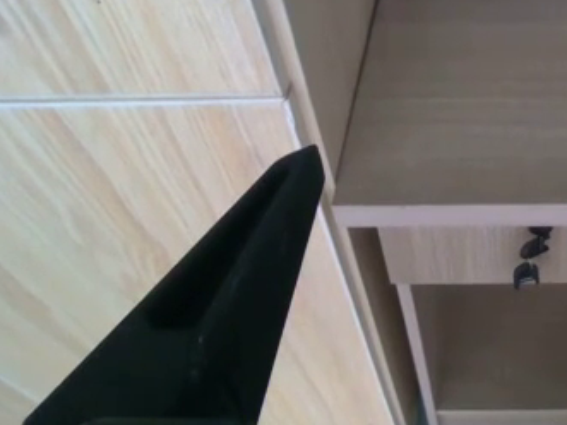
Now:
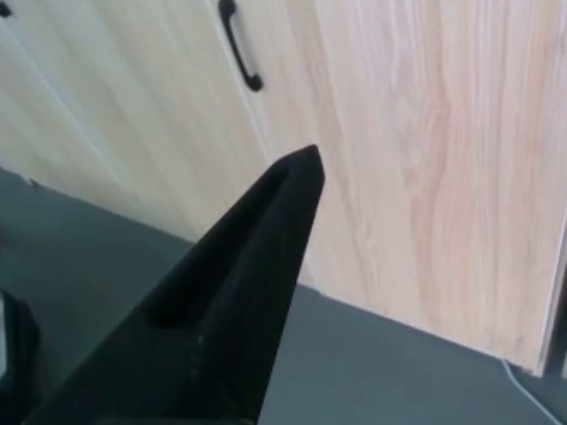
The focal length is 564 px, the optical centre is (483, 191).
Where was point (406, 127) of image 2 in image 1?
[125, 279]
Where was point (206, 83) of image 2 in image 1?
out of view
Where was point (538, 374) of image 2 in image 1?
out of view
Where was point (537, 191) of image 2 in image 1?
[311, 301]
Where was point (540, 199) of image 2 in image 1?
[320, 307]
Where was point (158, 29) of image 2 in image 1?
out of view
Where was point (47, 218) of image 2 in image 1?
out of view
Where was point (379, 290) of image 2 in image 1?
out of view
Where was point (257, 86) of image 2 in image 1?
out of view
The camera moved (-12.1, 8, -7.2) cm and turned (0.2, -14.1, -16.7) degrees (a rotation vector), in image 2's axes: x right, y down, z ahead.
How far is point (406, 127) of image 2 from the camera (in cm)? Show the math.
In image 1: (125, 279)
Lens distortion: small
Corrected for the turn = (125, 279) rotated by (-0.2, 14.1, 16.7) degrees = (286, 195)
Shift in x = 286 - 406 = -120 px
Pixels from centre = 286 - 483 = -197 px
Depth = (focal length * move right - pixels from centre * move ahead) / shift = (564 * (-12.1) - (-197) * (-7.2)) / (-120) = (-6824.4 - 1418.4) / (-120) = -8242.8 / (-120) = 68.7 cm
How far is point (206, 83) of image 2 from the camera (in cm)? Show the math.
In image 1: out of view, so can't triangulate
Estimated depth ≈ 78.0 cm
